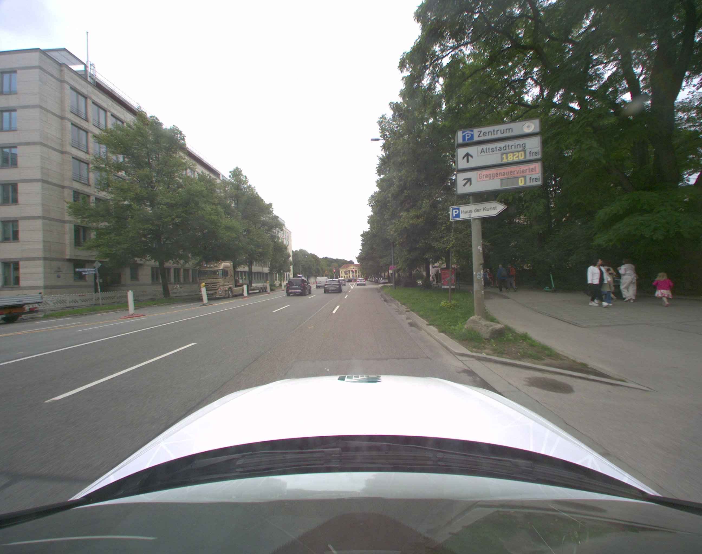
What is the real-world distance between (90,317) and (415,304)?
17.3 m

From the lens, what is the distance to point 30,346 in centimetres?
665

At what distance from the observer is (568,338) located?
5.59 m

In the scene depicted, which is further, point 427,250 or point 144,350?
point 427,250

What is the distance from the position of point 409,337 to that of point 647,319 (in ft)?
21.1

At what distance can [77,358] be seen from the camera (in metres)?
5.28

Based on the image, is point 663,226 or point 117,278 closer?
point 663,226

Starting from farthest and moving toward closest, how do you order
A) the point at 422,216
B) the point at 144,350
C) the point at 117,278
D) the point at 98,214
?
the point at 117,278 > the point at 98,214 > the point at 422,216 > the point at 144,350

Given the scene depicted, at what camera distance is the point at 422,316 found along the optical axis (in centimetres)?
901

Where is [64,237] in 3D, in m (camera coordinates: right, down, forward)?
(-25.37, -3.27, 22.84)

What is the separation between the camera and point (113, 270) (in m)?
28.5

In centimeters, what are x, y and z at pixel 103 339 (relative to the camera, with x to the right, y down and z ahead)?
(-678, 169, 705)

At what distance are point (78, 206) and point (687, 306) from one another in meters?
34.5

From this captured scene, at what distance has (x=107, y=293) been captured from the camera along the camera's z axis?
2458 cm

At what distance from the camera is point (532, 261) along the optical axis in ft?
61.1

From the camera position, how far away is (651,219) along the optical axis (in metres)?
9.11

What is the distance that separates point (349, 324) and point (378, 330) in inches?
54.2

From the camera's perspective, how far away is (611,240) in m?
10.1

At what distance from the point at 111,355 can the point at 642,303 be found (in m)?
15.8

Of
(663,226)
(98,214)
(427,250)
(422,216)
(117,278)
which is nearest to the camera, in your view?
(663,226)

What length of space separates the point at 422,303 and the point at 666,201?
372 inches

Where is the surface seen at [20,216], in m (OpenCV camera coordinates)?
(-27.33, -4.74, 21.43)
